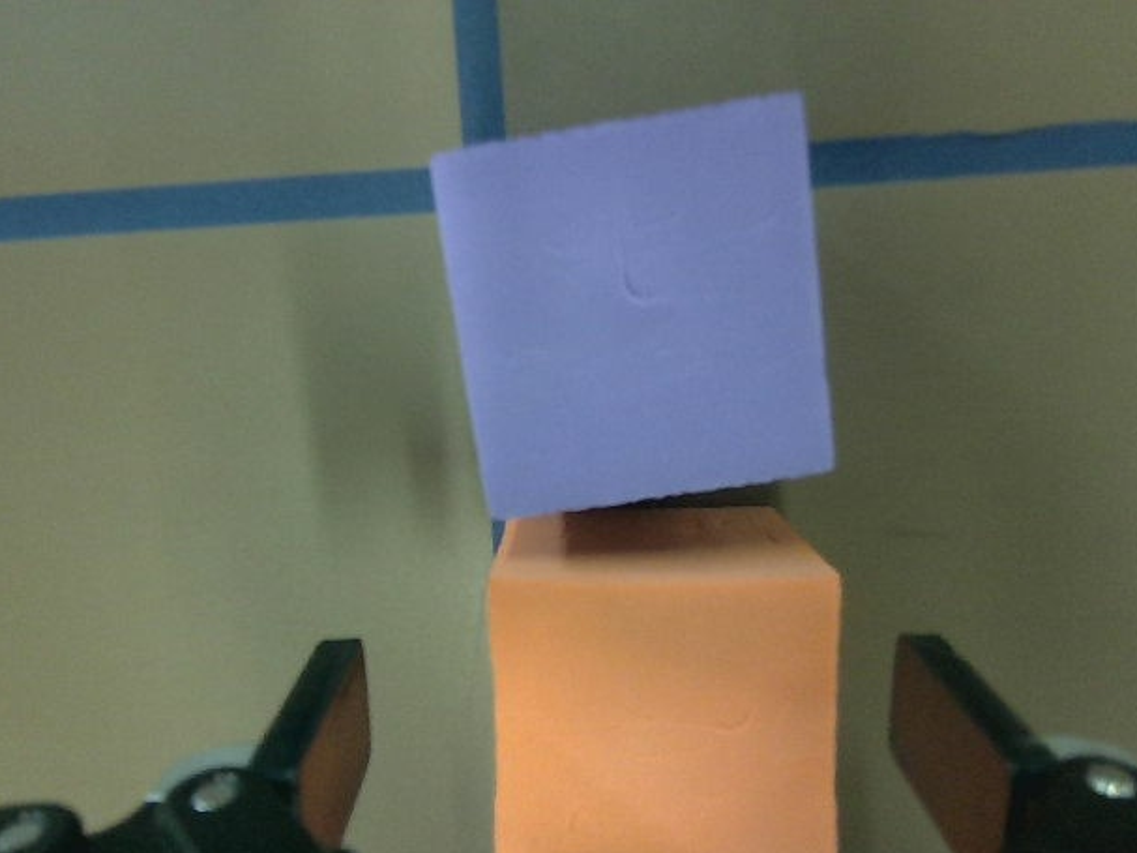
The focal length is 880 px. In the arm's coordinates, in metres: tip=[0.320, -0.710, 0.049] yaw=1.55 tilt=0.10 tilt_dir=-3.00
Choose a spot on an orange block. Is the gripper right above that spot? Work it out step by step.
Orange block: at (665, 640)
Where the gripper would land: (629, 657)
Gap right in the image ≈ 0.005 m
Gap up in the image ≈ 0.007 m
Image right, in the arm's axes = (cos(yaw), sin(yaw)) = (cos(1.55), sin(1.55)) = (0.021, 1.000)
Image up, in the arm's axes = (-sin(yaw), cos(yaw)) = (-1.000, 0.021)
Move = gap right × image right + gap up × image up = 0.005 × (0.021, 1.000) + 0.007 × (-1.000, 0.021) = (-0.007, 0.005) m
Target = tip + move = (0.320, -0.710) + (-0.007, 0.005) = (0.313, -0.705) m
Length of the move = √((-0.007)² + 0.005²) = 0.009 m
Lined up (within 0.02 m)? 0.009 < 0.02, so yes
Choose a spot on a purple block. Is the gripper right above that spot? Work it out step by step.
Purple block: at (632, 259)
Where the gripper would land: (629, 657)
Gap right in the image ≈ 0.000 m
Gap up in the image ≈ 0.069 m
Image right, in the arm's axes = (cos(yaw), sin(yaw)) = (cos(1.55), sin(1.55)) = (0.021, 1.000)
Image up, in the arm's axes = (-sin(yaw), cos(yaw)) = (-1.000, 0.021)
Move = gap right × image right + gap up × image up = 0.000 × (0.021, 1.000) + 0.069 × (-1.000, 0.021) = (-0.069, 0.001) m
Target = tip + move = (0.320, -0.710) + (-0.069, 0.001) = (0.251, -0.709) m
Length of the move = √((-0.069)² + 0.001²) = 0.069 m
Lined up (within 0.02 m)? 0.069 ≥ 0.02, so no
